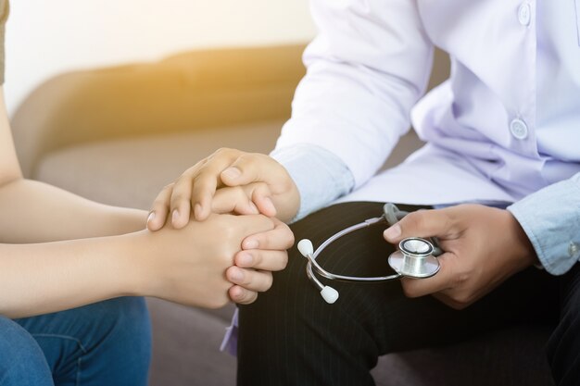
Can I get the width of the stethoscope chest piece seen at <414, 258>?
4.5 cm
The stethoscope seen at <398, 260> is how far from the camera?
114.2 cm
